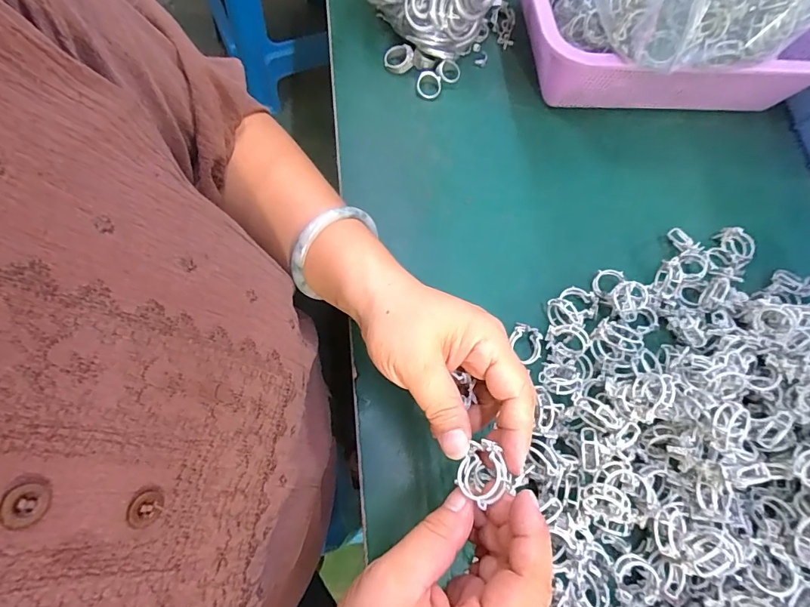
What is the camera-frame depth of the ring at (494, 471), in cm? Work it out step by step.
Edges: (469, 443), (516, 490)
Real size across the view: about 3.4 cm
Size in the image = sqrt((516 - 469)^2 + (490 - 443)^2) = 66 px
Focal length: about 430 px
Distance = focal length * real size / size in the image = 430 * 3.4 / 66 = 22.2 cm
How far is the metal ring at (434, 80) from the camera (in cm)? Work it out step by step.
Edges: (428, 69), (428, 100)
Real size across the view: about 3.0 cm
Size in the image = 100 - 69 = 31 px
Distance = focal length * real size / size in the image = 430 * 3.0 / 31 = 41.6 cm
